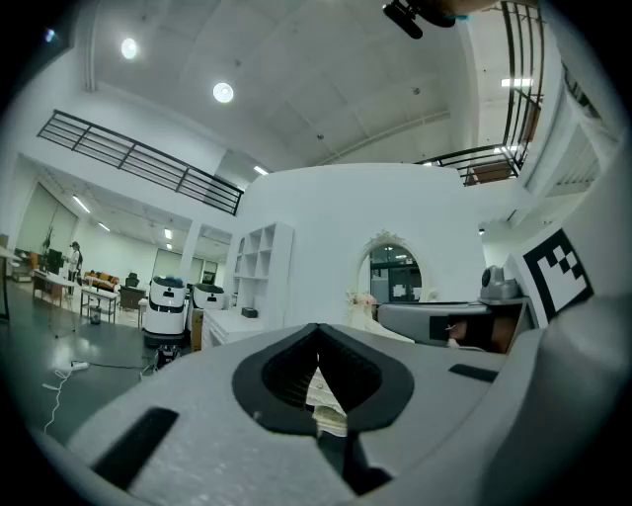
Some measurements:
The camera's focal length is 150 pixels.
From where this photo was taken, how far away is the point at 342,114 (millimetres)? About 3676 millimetres from the camera.
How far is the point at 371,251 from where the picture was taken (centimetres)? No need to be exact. Estimated at 110 centimetres.
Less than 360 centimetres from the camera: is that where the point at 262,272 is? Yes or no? yes
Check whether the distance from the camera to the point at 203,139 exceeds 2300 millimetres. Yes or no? yes
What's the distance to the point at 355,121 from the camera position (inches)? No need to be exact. Roughly 152 inches.
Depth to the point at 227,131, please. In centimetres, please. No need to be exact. The depth is 317 centimetres.
